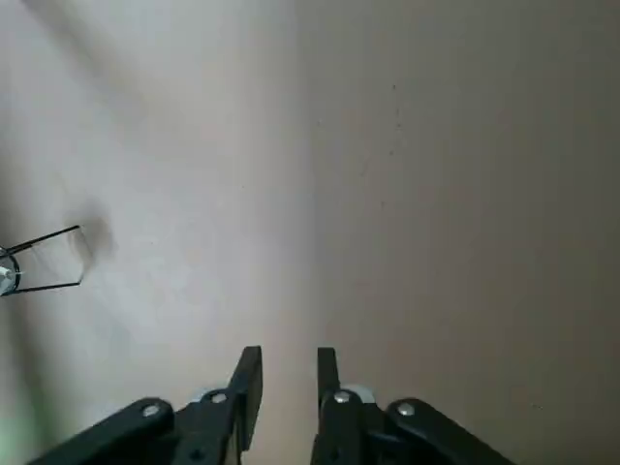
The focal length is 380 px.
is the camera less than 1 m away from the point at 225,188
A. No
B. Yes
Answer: B
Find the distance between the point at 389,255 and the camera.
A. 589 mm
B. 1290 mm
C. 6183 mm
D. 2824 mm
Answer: A
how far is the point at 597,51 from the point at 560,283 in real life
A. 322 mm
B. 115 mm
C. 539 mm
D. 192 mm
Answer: A
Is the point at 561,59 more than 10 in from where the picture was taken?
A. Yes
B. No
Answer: A
